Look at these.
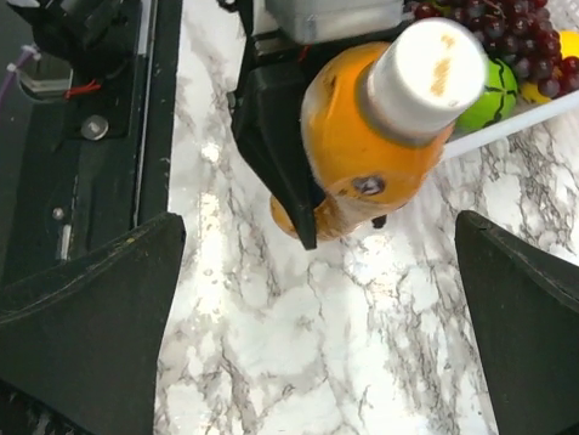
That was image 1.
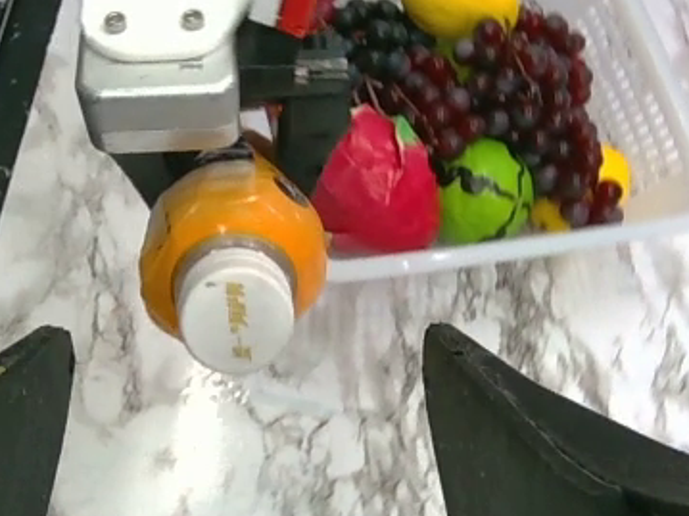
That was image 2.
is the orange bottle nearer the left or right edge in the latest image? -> Left
